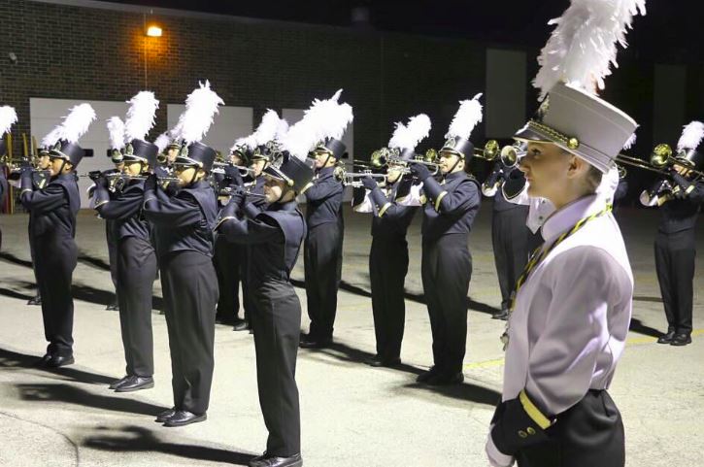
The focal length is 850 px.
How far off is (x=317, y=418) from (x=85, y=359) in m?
3.17

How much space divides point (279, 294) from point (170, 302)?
1.40 metres

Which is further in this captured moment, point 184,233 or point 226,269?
point 226,269

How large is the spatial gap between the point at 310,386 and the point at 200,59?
1855 cm

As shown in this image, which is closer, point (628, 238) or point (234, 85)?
point (628, 238)

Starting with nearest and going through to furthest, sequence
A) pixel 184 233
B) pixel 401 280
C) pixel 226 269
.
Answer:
1. pixel 184 233
2. pixel 401 280
3. pixel 226 269

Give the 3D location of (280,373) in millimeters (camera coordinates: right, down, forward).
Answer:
(-472, 919, 5594)

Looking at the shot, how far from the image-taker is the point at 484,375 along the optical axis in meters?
8.07

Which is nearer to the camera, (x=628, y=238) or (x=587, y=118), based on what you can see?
(x=587, y=118)

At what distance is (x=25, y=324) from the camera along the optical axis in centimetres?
1039

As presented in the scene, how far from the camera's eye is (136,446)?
6.05 m

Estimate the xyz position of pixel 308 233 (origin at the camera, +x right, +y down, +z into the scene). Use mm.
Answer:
(-501, 0, 9766)

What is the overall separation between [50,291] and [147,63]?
53.8 ft

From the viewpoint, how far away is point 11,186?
2191cm

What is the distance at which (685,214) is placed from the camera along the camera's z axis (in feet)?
31.6

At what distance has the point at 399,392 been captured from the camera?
24.3ft

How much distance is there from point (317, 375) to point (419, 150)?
806 inches

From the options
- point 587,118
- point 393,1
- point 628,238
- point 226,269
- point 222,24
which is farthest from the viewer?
point 393,1

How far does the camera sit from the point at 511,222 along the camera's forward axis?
1138 centimetres

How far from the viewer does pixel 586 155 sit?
2797mm

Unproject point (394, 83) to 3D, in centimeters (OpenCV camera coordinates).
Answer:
(141, -496, 2808)

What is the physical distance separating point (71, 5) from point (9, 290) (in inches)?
476

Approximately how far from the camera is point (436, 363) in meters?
7.77
